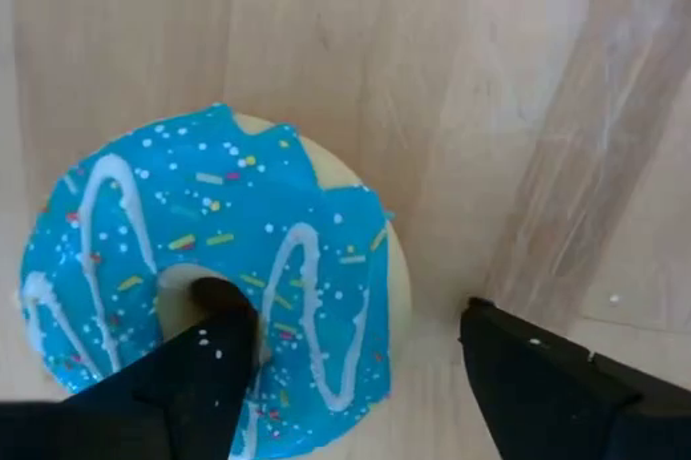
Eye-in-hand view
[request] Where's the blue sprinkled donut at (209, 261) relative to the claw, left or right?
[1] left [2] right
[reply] 1
